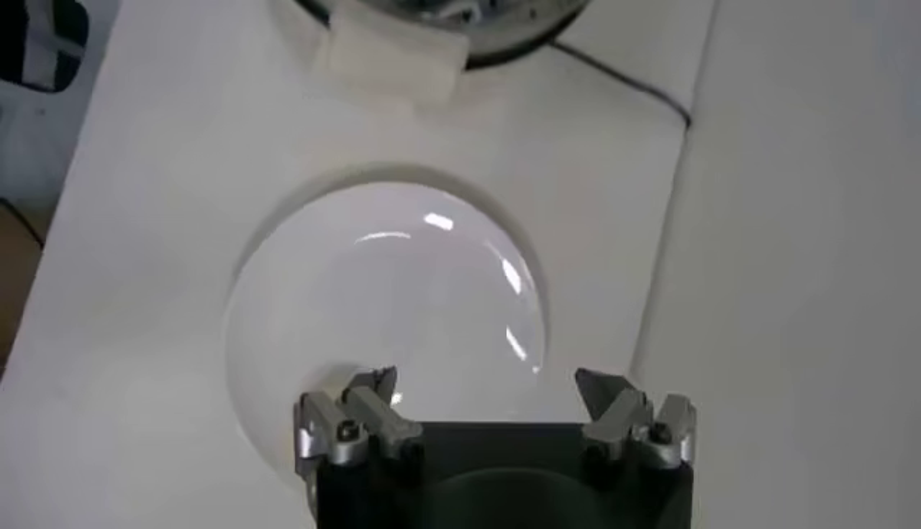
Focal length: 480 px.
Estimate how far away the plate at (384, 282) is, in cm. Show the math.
Physical size ~ 30.4 cm
Edges: (227, 367), (530, 272)
Apparent size = sqrt((530 - 227)**2 + (367 - 272)**2) = 318 px
Depth = focal length * physical size / apparent size = 480 * 30.4 / 318 = 45.9 cm
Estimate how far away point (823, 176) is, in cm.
40.0
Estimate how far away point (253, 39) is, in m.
0.449
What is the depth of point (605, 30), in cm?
53.8
